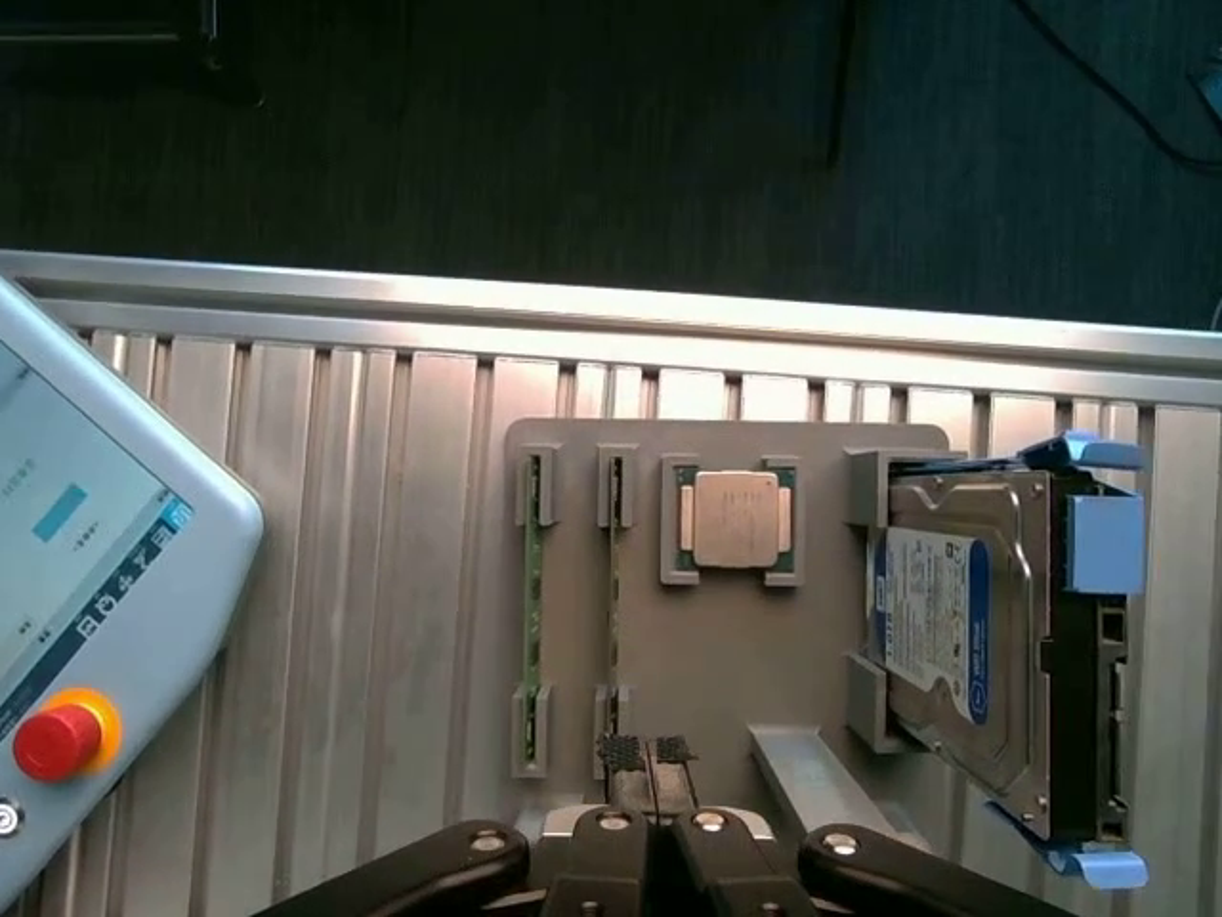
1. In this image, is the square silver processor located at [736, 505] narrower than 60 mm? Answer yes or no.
Yes.
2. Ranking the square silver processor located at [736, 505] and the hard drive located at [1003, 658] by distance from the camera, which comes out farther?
The square silver processor.
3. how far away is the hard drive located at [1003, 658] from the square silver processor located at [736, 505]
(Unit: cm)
13.6 cm.
